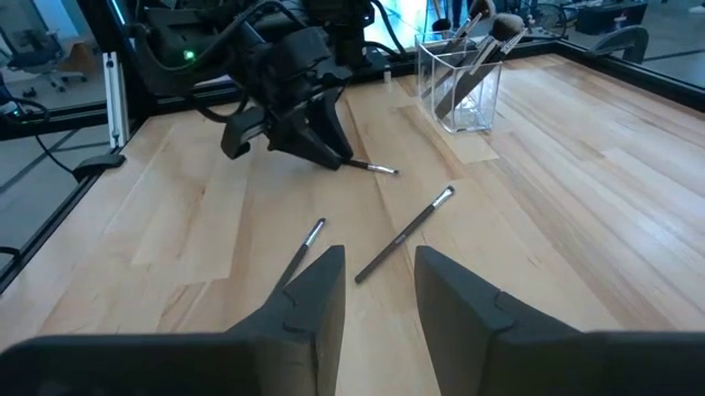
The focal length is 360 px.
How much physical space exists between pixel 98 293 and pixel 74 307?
18 millimetres

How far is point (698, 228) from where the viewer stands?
0.269m

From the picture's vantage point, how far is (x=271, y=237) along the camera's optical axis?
31.6cm

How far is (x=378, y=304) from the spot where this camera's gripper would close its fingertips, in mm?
147

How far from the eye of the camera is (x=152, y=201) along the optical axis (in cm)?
38.6

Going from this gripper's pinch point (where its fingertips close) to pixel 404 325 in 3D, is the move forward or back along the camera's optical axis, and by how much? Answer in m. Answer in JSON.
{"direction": "forward", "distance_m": 0.122}

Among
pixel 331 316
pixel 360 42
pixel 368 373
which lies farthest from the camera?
pixel 360 42

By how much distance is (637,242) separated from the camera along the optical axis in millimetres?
264

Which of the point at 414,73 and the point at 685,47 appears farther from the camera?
the point at 685,47

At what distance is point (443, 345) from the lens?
0.274 ft

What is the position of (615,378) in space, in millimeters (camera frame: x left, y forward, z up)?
(-29, 38, -19)

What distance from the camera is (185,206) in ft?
1.216

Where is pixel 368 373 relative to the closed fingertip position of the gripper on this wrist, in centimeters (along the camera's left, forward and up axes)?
(-0.1, 9.9, -8.2)

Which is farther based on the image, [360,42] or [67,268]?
[360,42]

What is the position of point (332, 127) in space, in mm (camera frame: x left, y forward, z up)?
(19, 397, 82)

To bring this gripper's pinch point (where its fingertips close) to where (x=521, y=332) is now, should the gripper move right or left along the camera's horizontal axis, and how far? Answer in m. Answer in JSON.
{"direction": "right", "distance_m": 0.018}

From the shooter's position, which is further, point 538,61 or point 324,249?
point 538,61

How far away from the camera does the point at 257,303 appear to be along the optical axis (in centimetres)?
25.9

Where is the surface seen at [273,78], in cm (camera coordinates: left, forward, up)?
(7.5, 35.7, 12.2)

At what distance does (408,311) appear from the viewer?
239mm

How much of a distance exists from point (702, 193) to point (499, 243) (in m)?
0.185

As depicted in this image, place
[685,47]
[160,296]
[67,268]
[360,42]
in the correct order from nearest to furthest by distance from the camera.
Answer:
[160,296] → [67,268] → [360,42] → [685,47]

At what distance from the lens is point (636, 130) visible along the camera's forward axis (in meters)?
0.389

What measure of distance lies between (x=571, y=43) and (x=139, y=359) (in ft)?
2.470

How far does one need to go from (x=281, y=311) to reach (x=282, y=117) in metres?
0.317

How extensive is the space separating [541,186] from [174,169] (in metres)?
0.408

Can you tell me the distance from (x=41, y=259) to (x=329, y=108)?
0.313 m
